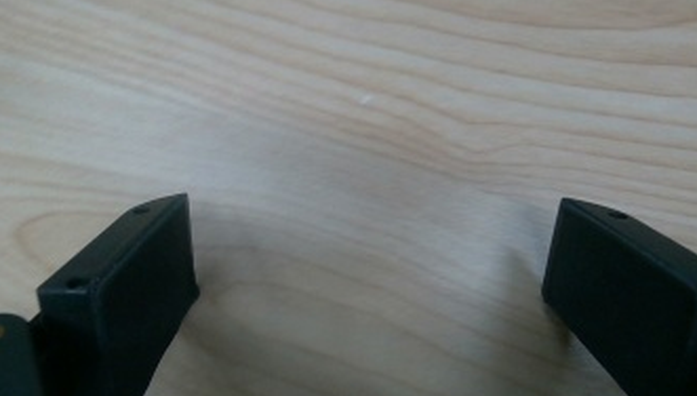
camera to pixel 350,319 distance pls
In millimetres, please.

102 mm from the camera.

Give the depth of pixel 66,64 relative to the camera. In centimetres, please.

Its depth is about 12.8 cm.

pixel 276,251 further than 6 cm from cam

Yes.

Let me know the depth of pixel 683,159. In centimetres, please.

Maybe 12.4 cm.

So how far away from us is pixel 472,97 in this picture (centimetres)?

It's 12.9 cm away.

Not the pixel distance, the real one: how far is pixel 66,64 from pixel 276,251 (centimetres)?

8.5 cm

